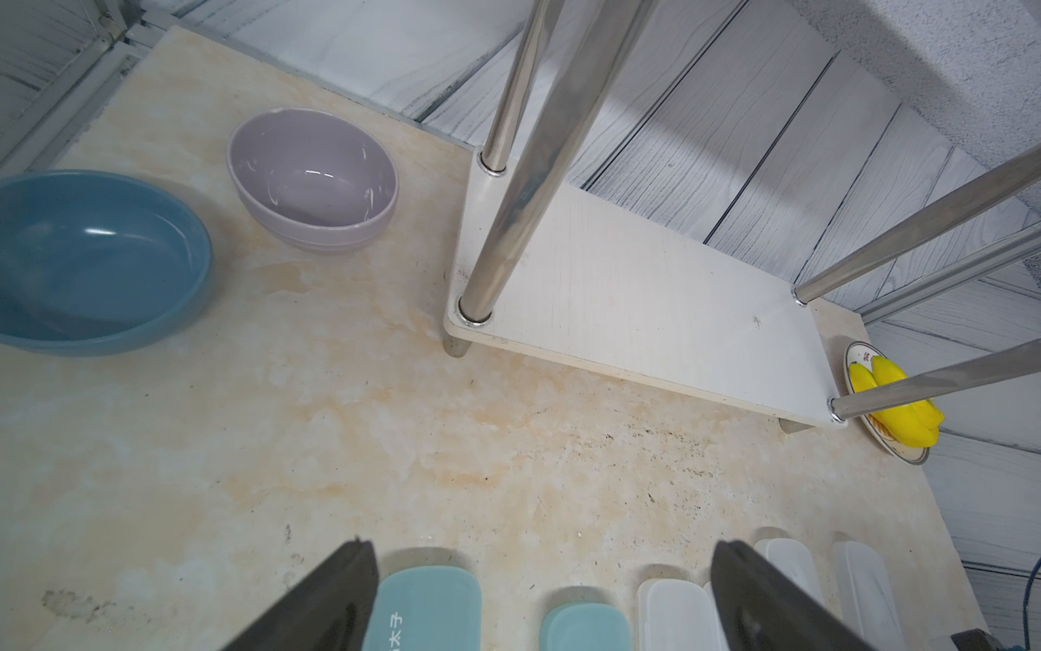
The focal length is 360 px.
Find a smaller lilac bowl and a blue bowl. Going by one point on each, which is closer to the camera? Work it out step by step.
Smaller lilac bowl: pixel (312, 172), depth: about 31.2 cm
Blue bowl: pixel (106, 251), depth: about 24.5 cm
Comparison: 24.5 < 31.2
Closer: blue bowl
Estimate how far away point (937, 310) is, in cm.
65.1
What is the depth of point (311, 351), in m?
0.282
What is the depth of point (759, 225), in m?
0.582
